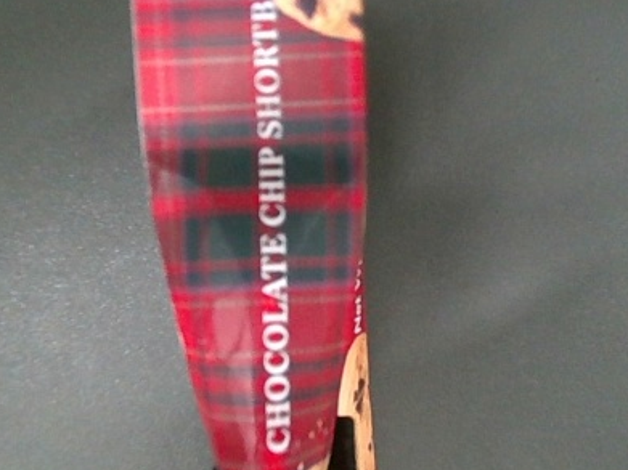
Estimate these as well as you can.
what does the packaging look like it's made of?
Glossy printed cardboard, it seems

depth from camera for the spot at <140, 281>
(Unit: centimeters)
20.1

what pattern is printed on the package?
It has a tartan plaid pattern.

Judging from the image, how far is the narrow carton located at <264, 220> from the spot at <622, 263> in centimeters?
15.0

Figure out the depth difference between the spot at <448, 87> and the closer narrow carton located at <264, 220>
(Unit: centimeters)
9.9

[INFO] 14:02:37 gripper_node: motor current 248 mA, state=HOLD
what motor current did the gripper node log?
248 mA

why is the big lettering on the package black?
It isn't, the big lettering is white.

Say the depth of the spot at <156, 310>. (Unit: centimeters)
20.2

